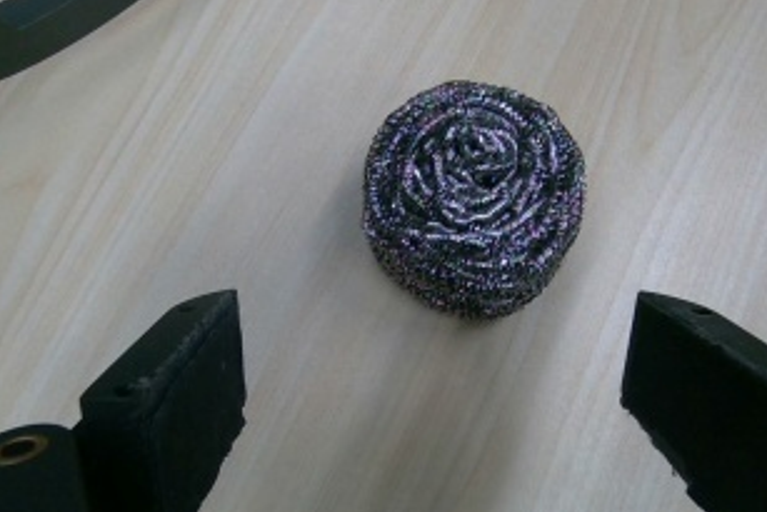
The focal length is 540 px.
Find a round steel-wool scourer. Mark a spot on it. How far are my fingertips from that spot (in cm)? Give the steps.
Where the fingertips would meet: at (433, 326), depth ≈ 11.4 cm
Round steel-wool scourer: at (473, 163), depth ≈ 13.0 cm
Forward = object depth − fingertip depth = 13.0 − 11.4 = 1.6 cm
Right of the fingertips ≈ 1.1 cm
Down from the fingertips ≈ -3.8 cm
Straight-line distance = √(forward² + right² + down²) = √(1.6² + 1.1² + (-3.8)²) = 4.3 cm
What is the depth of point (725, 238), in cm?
16.6
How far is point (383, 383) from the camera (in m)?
0.16
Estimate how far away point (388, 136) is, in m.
0.14
